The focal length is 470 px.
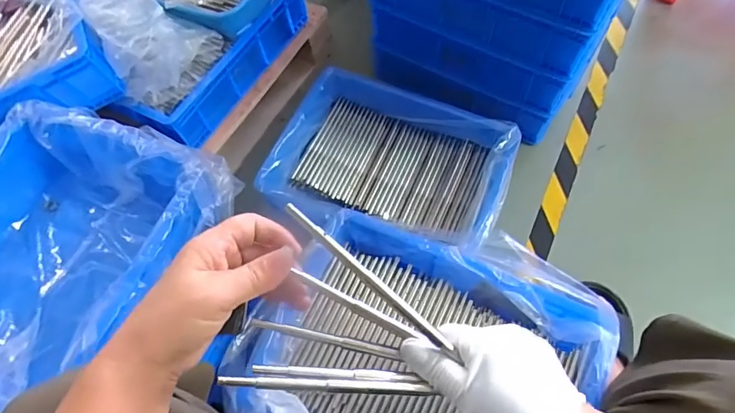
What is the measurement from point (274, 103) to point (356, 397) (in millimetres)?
661

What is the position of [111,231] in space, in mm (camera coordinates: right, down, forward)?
(-381, 37, 697)

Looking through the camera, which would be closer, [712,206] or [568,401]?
[568,401]

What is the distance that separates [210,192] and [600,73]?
92.9 cm

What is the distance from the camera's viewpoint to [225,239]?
1.075 ft

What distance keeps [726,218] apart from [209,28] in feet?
3.734

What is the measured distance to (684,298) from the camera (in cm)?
108.2

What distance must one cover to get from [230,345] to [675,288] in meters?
1.035

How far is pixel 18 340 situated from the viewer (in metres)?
0.632

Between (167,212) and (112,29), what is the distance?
34.3 cm

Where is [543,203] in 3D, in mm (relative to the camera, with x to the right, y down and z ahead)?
(357, -7, 949)

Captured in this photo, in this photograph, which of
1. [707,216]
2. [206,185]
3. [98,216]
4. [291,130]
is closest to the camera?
[206,185]

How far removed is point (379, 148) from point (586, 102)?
494 millimetres

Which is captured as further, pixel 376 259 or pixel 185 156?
pixel 376 259

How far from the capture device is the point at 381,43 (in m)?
0.995

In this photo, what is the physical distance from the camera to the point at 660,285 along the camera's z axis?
115.3 cm

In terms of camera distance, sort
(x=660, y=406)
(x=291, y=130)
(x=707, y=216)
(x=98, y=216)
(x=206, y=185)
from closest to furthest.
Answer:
1. (x=660, y=406)
2. (x=206, y=185)
3. (x=98, y=216)
4. (x=291, y=130)
5. (x=707, y=216)

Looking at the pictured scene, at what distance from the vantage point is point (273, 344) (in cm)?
62.7

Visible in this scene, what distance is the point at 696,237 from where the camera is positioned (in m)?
1.088

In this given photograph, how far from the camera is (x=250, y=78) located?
941mm

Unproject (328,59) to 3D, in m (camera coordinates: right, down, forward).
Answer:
(-0.095, -0.360, 1.142)

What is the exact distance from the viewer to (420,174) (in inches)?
36.71
